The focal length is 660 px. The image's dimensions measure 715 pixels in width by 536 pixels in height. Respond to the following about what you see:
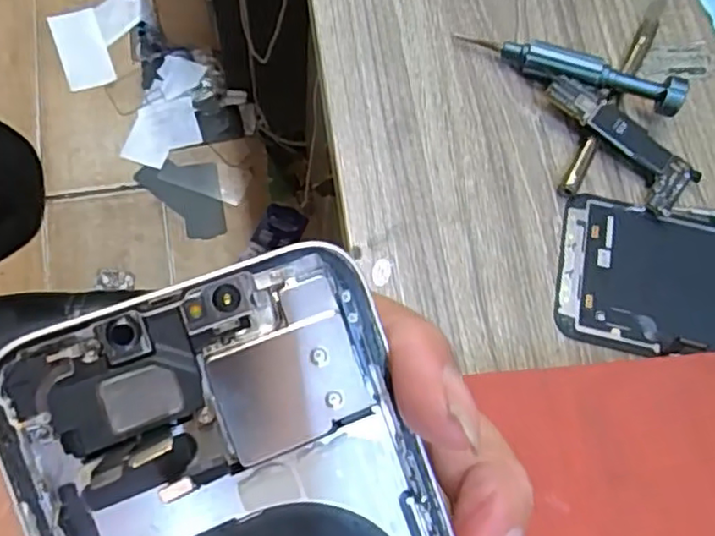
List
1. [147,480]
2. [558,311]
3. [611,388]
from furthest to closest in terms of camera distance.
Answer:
[558,311]
[611,388]
[147,480]

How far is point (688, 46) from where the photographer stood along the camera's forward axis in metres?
0.332

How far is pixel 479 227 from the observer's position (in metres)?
0.289

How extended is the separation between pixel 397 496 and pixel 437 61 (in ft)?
0.770

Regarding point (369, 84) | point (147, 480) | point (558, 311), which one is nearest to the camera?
point (147, 480)

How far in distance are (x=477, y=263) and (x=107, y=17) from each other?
111.7 cm

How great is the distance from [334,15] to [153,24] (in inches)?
38.40

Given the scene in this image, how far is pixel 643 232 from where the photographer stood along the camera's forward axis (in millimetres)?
292

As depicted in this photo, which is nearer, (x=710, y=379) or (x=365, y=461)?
(x=365, y=461)

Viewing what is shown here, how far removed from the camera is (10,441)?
0.114m

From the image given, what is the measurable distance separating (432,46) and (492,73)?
0.032 m

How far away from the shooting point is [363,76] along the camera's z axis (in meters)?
0.311

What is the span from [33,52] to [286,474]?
1284 millimetres

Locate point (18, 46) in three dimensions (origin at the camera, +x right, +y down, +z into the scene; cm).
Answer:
(-61.2, -40.1, 119.5)

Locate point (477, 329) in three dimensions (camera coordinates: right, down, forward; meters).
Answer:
(0.049, 0.025, 0.272)

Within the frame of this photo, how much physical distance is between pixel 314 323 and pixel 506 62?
23.3 centimetres

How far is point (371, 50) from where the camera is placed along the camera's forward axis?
316 millimetres

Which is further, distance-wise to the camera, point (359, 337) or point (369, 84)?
point (369, 84)

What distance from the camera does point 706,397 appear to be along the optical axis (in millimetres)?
226

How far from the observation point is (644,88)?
0.994 ft

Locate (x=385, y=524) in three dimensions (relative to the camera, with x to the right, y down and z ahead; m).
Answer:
(0.006, 0.052, 0.135)

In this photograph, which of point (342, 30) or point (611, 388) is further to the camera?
point (342, 30)

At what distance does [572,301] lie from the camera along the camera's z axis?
0.278 meters
